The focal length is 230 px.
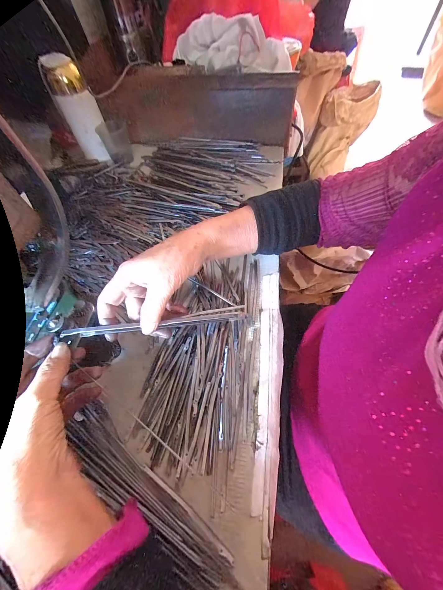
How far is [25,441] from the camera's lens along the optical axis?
140mm

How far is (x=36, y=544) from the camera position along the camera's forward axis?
0.119m

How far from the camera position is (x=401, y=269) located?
19.5 centimetres

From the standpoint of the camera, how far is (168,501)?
191mm

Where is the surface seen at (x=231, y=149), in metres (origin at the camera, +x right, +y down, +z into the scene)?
(0.021, -0.308, 0.484)

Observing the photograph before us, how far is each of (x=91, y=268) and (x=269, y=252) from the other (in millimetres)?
253

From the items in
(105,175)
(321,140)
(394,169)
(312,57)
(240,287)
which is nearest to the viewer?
(394,169)

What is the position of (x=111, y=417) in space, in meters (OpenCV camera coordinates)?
(-0.112, 0.125, 0.234)

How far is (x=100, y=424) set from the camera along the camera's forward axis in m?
0.229

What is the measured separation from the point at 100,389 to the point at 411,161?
37.5 centimetres

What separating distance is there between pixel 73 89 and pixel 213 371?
54.8 cm

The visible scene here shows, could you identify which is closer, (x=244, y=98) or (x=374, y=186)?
(x=374, y=186)

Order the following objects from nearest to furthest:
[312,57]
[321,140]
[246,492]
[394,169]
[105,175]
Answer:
[246,492] → [394,169] → [105,175] → [312,57] → [321,140]

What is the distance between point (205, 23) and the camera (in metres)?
0.513

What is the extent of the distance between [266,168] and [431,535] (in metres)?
0.502

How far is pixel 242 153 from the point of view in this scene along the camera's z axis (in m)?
0.476

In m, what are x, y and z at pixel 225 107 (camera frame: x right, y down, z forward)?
(0.008, -0.396, 0.484)

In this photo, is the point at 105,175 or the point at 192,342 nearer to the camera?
the point at 192,342

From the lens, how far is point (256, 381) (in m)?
0.241

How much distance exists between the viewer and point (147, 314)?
0.748ft

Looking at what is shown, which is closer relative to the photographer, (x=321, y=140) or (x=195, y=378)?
(x=195, y=378)

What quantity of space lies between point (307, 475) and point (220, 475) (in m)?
0.186

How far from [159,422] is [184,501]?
0.213 ft
